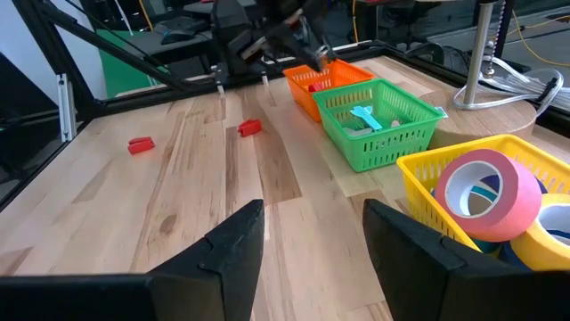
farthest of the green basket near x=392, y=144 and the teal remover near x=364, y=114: The teal remover.
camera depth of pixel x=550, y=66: 2.58m.
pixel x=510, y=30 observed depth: 3.37m.
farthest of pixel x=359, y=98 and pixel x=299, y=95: Pixel x=299, y=95.
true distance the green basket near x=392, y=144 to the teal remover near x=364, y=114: 0.07m.
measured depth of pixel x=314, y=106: 0.45m.
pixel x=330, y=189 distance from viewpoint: 0.33m.
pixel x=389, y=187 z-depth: 0.32m.
